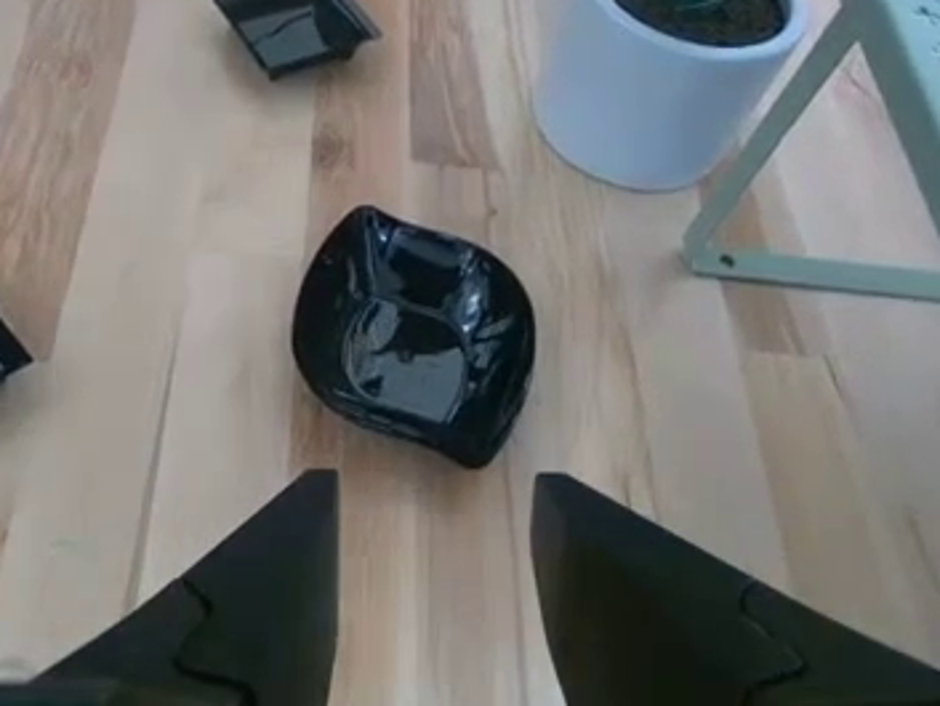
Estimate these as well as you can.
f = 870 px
- how wide the curled leaf-like black plate at (416, 329) is?
a: 58 mm
b: 84 mm
- b: 84 mm
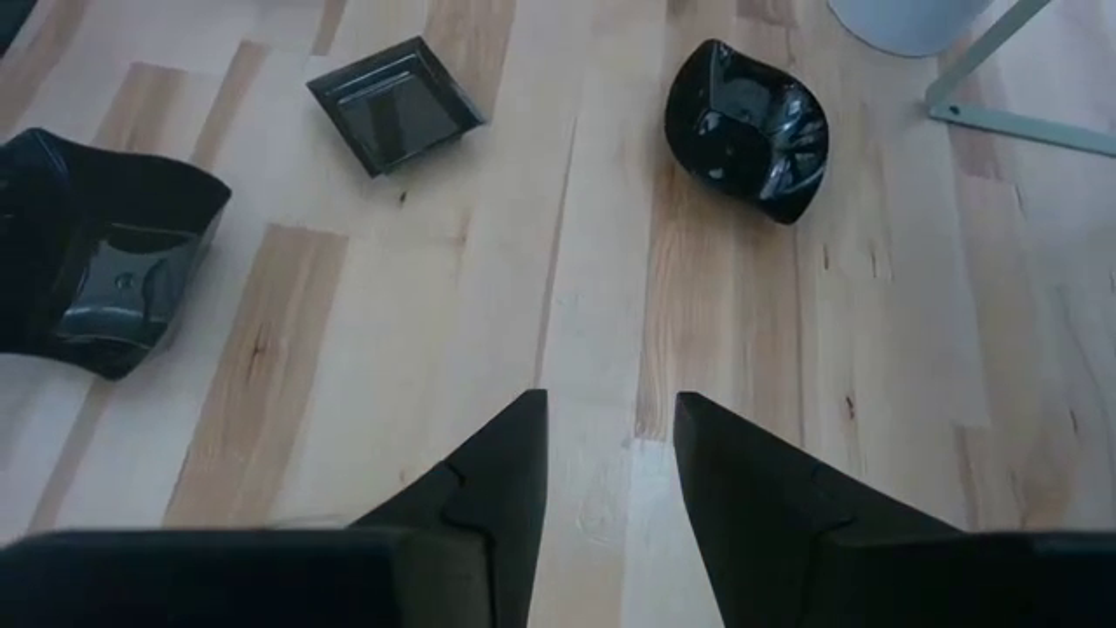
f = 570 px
- how wide the small square black plate at (396, 105) is?
a: 60 mm
b: 116 mm
- a: 60 mm
